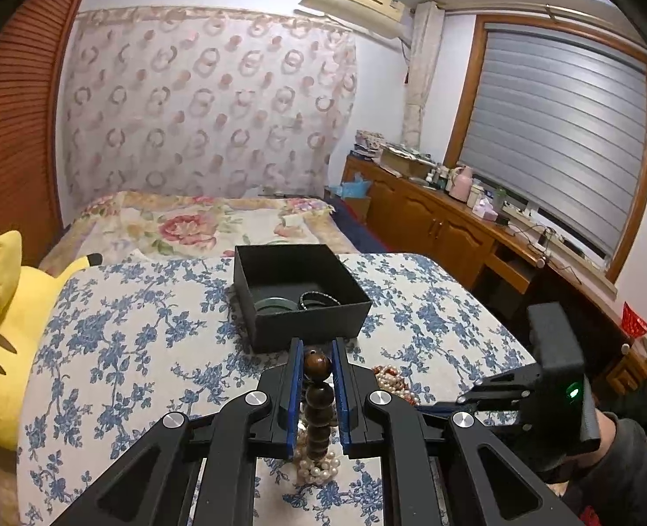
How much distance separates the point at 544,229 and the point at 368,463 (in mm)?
1713

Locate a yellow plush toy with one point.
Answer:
(7, 331)

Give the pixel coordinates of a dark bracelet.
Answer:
[318, 298]

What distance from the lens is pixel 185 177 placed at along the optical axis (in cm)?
178.8

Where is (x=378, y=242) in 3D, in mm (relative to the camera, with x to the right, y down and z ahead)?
(265, -101, 1284)

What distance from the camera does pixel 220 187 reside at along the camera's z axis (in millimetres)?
1969

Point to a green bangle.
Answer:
[274, 303]

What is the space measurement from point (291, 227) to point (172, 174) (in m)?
1.21

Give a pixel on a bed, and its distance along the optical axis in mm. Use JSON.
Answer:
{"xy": [196, 225], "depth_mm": 1063}

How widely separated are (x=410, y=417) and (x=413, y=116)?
7.837 ft

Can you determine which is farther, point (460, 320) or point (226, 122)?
point (226, 122)

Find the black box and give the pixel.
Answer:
(305, 331)

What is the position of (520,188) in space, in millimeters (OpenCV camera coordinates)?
(1321, -520, 1404)

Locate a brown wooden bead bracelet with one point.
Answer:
(318, 401)

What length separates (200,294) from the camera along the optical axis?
315 mm

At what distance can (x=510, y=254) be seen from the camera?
3.939 feet

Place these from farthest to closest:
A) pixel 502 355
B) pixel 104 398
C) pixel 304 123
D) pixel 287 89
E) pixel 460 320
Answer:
pixel 304 123 → pixel 287 89 → pixel 460 320 → pixel 502 355 → pixel 104 398

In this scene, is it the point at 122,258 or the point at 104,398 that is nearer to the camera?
the point at 104,398

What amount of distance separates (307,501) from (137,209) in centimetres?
131.0

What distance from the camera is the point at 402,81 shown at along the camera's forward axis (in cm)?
206.7

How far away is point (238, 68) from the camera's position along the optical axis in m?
1.52

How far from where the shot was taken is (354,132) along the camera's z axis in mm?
2212

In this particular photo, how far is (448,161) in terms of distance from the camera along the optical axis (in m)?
1.86
